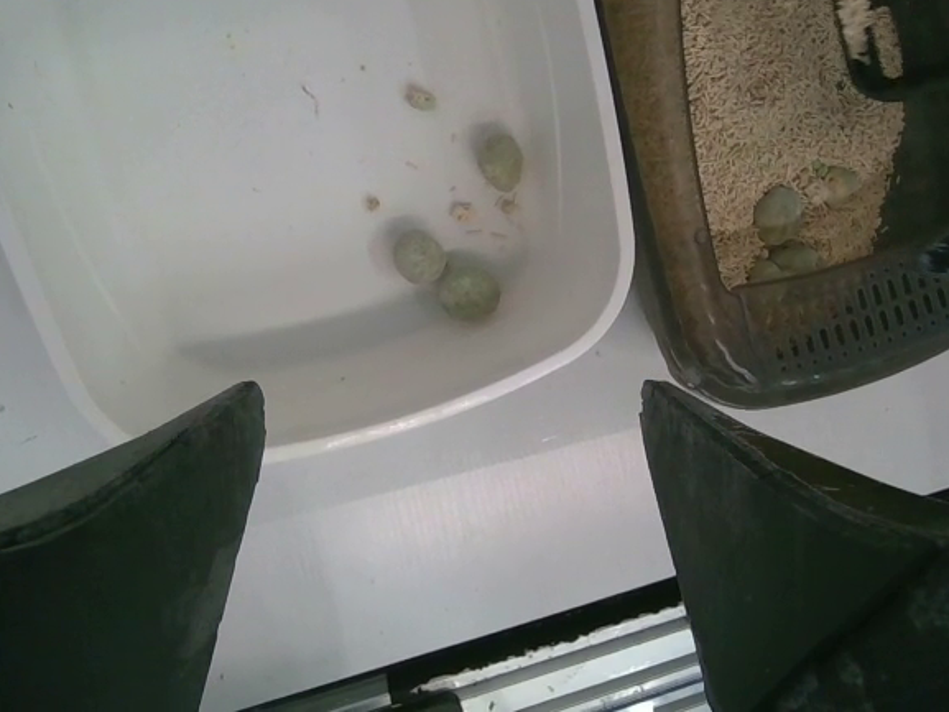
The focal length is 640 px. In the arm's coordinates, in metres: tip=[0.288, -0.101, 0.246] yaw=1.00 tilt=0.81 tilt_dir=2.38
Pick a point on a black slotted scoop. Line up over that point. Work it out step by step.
Black slotted scoop: pixel (936, 30)
Where the gripper would land: (382, 318)
Error right in the image ≈ 0.354 m
Error up in the image ≈ 0.176 m
Image right, in the arm's axes = (cos(yaw), sin(yaw)) = (cos(1.00), sin(1.00)) = (0.540, 0.841)
Image up, in the arm's axes = (-sin(yaw), cos(yaw)) = (-0.841, 0.540)
Move = error right · image right + error up · image up = 0.354 · (0.540, 0.841) + 0.176 · (-0.841, 0.540) = (0.043, 0.393) m
Target = tip + move = (0.288, -0.101) + (0.043, 0.393) = (0.331, 0.292) m
Length of the move = √(0.043² + 0.393²) = 0.395 m
Lined up before the move (within 0.02 m)? 0.395 ≥ 0.02, so no
